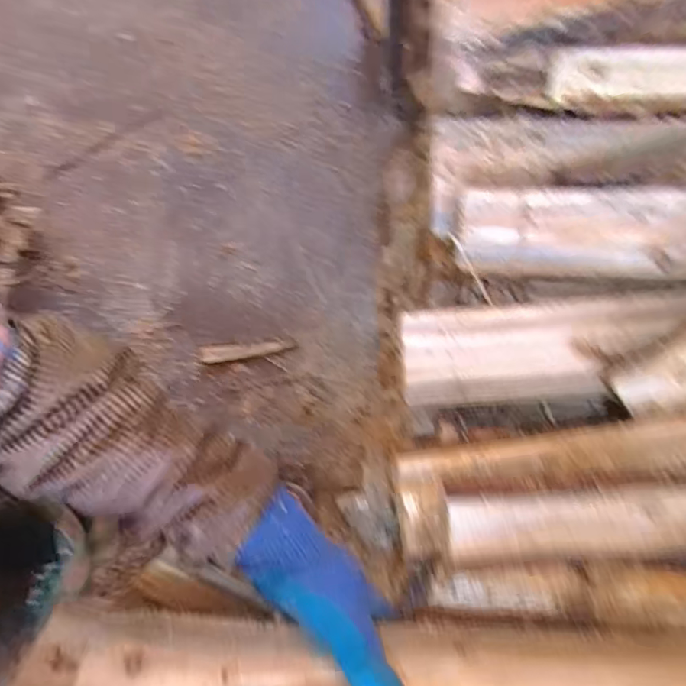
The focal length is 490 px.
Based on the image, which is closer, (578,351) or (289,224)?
(578,351)

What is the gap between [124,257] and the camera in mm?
1413

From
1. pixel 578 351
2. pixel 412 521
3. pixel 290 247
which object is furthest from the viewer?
pixel 290 247

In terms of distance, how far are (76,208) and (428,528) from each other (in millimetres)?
1492

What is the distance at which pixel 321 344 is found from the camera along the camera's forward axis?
126.2 cm

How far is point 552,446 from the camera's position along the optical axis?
0.348 meters

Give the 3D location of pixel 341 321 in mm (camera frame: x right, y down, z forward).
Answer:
(-2, -55, 1282)

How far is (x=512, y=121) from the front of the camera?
1.287ft

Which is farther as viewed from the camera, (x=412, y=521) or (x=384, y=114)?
(x=384, y=114)

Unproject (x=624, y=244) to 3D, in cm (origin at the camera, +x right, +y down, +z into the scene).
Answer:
(22.3, -7.8, 38.7)

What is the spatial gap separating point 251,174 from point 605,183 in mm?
1227

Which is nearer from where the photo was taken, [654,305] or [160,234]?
[654,305]

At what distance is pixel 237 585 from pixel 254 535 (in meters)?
0.118

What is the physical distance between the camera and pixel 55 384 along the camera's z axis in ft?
0.925

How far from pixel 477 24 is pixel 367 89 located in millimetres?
1156

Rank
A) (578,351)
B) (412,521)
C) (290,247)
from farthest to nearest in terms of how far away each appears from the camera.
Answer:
(290,247) > (578,351) > (412,521)

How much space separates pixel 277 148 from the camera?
57.76 inches

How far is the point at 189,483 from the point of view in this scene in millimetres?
309

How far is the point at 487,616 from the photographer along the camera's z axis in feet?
1.116

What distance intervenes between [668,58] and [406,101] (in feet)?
3.575

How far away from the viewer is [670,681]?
0.312m

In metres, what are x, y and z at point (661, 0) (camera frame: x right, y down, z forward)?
(0.206, -0.221, 0.321)

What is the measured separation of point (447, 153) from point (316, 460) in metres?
0.922
